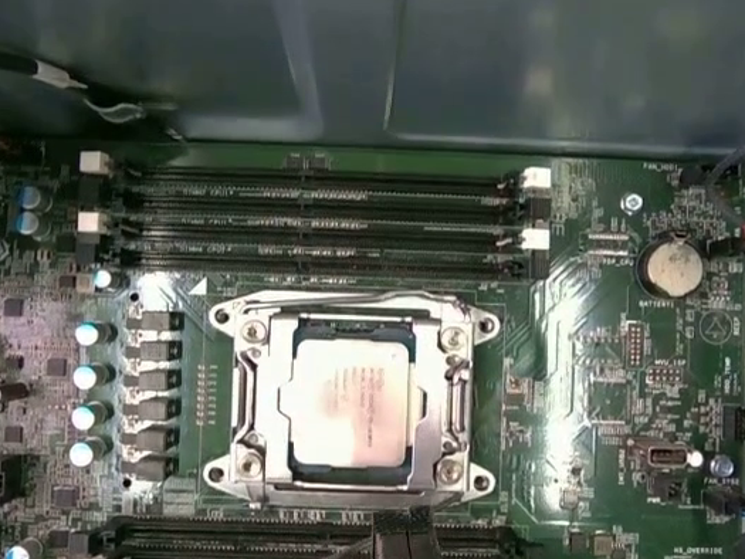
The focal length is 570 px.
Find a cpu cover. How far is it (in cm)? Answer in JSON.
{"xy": [457, 380], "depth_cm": 19.5}
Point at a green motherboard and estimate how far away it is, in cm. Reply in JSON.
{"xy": [600, 353], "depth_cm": 20.3}
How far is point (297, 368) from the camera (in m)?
0.193
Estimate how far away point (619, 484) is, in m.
0.202
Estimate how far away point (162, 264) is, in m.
0.199
